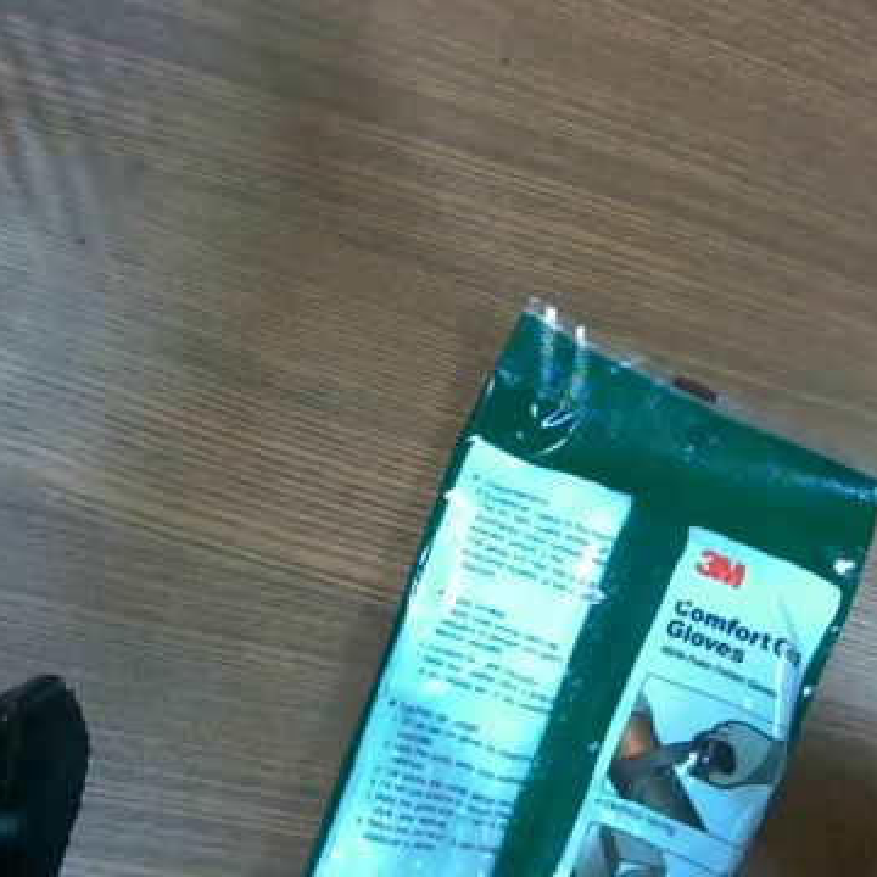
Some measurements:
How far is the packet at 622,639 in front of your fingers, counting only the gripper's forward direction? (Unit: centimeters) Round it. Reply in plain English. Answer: Counting only the direction the gripper points, the packet at 622,639 is ahead of the jaw tips by 11 cm.
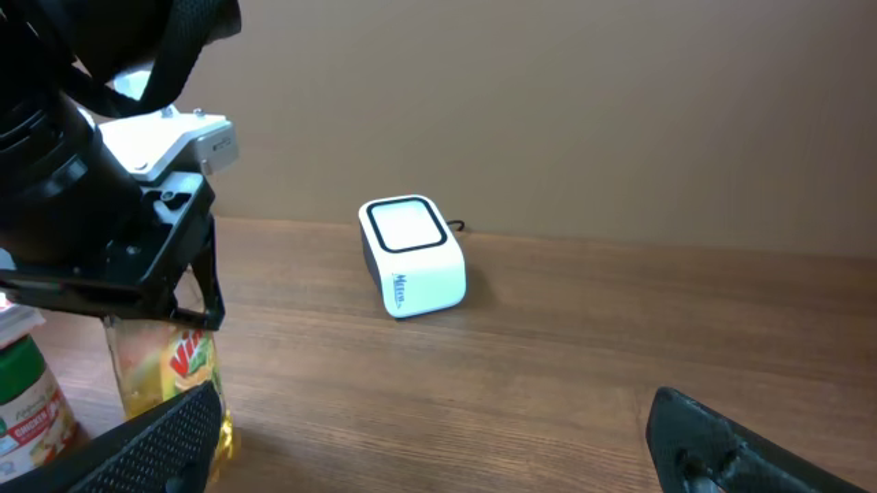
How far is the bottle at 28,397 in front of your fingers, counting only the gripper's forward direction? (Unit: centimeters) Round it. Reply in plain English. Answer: Counting only the direction the gripper points, the bottle at 28,397 is ahead of the jaw tips by 14 cm.
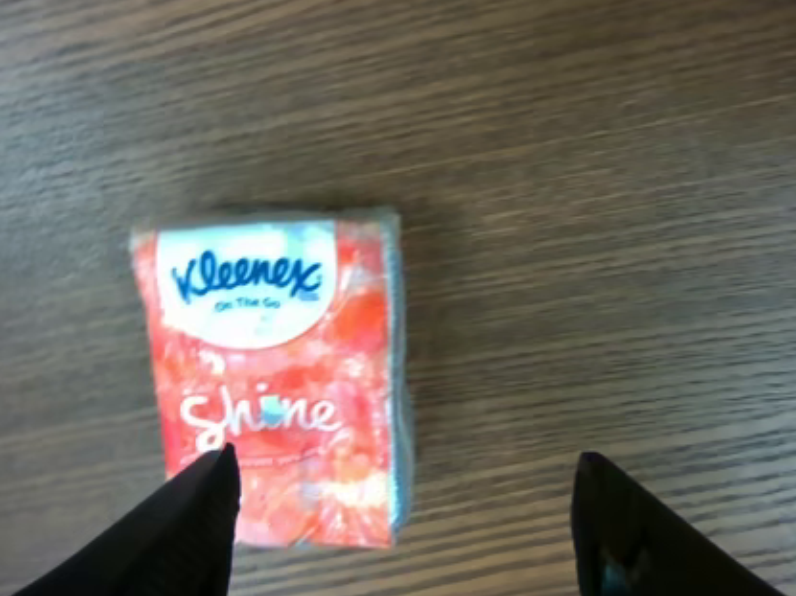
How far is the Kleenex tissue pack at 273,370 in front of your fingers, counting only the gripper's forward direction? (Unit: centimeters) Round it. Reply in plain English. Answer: Counting only the direction the gripper points, the Kleenex tissue pack at 273,370 is ahead of the jaw tips by 3 cm.
